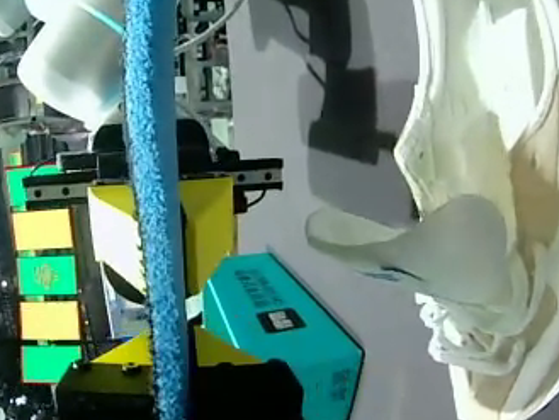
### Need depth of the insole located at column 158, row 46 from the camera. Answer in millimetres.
52 millimetres

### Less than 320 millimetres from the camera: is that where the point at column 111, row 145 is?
Yes

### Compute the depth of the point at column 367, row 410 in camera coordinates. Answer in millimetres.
384 millimetres

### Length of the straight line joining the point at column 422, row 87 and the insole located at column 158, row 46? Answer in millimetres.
151 millimetres

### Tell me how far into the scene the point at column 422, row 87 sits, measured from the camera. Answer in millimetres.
166 millimetres

